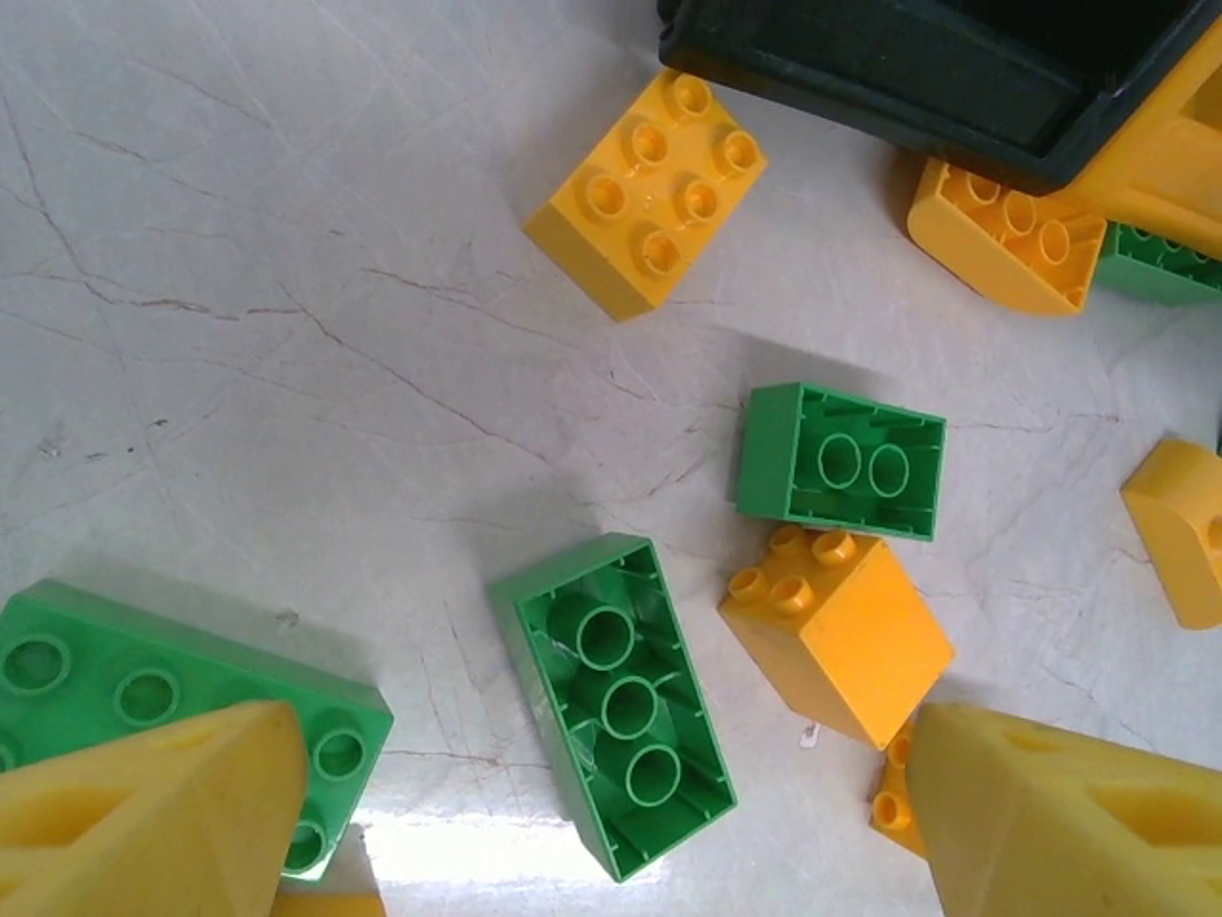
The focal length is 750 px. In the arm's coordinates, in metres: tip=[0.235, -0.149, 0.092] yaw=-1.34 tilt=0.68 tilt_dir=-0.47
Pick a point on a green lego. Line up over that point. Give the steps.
Green lego: at (613, 707)
Where the gripper would land: (442, 641)
Offset right in the image ≈ 0.033 m
Offset up in the image ≈ -0.014 m
Image right, in the arm's axes = (cos(yaw), sin(yaw)) = (cos(-1.34), sin(-1.34)) = (0.229, -0.973)
Image up, in the arm's axes = (-sin(yaw), cos(yaw)) = (0.973, 0.229)
Move = offset right · image right + offset up · image up = 0.033 · (0.229, -0.973) + (-0.014) · (0.973, 0.229) = (-0.006, -0.035) m
New position = tip + move = (0.235, -0.149) + (-0.006, -0.035) = (0.229, -0.184) m
Length of the move = √((-0.006)² + (-0.035)²) = 0.036 m
Lined up before the move (within 0.02 m)? 0.036 ≥ 0.02, so no
